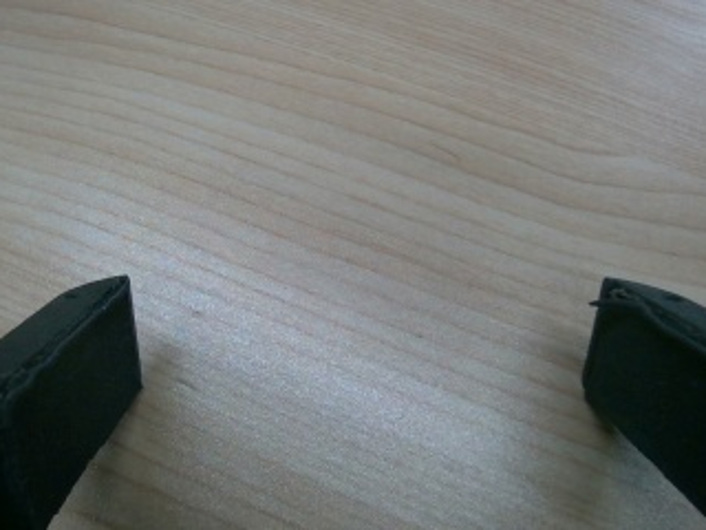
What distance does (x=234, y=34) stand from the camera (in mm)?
142

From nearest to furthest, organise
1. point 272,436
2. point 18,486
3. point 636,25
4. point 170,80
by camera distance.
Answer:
point 18,486
point 272,436
point 170,80
point 636,25

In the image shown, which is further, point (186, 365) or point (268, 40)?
point (268, 40)

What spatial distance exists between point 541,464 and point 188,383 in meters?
0.070

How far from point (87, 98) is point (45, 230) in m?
0.043

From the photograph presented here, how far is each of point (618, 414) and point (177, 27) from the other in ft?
0.491

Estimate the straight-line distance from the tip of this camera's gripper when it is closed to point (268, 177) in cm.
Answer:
3.6

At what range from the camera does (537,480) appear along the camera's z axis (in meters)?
0.092

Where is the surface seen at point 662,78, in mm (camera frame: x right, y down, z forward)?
(88, -53, 142)

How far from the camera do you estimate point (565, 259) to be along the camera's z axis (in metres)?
0.113

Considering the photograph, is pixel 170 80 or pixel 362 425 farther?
pixel 170 80

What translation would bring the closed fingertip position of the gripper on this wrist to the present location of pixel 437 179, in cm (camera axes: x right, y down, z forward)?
(2.1, -2.8, 0.9)

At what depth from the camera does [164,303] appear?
0.102m

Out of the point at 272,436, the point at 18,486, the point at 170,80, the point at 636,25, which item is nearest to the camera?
the point at 18,486

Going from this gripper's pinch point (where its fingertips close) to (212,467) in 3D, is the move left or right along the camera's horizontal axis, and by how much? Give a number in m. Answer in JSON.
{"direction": "left", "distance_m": 0.027}

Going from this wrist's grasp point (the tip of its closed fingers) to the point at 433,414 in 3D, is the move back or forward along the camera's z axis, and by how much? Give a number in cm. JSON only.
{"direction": "back", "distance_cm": 1.7}

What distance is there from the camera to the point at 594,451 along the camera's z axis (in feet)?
0.311

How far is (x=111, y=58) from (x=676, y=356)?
0.151 metres

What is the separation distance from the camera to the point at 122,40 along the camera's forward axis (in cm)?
13.8

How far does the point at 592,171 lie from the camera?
4.93 inches

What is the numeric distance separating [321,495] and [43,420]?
50 millimetres

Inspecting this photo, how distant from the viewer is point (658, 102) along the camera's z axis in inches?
5.42

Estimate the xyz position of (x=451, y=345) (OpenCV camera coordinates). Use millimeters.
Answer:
(20, 17, 102)

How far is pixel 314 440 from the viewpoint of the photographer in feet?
0.302

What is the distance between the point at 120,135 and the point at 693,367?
0.129 metres

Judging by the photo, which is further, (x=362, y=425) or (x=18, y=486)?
(x=362, y=425)

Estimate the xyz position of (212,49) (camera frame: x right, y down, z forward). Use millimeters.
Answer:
(-42, -64, 139)
